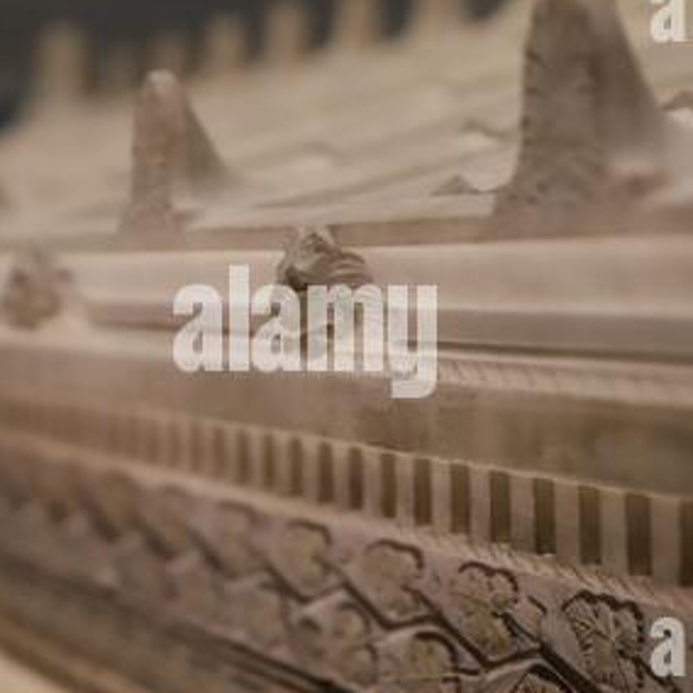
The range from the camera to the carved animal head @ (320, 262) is 1.36 m.
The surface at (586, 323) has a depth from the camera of 1.20 m.
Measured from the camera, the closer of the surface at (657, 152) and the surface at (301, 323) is the surface at (657, 152).
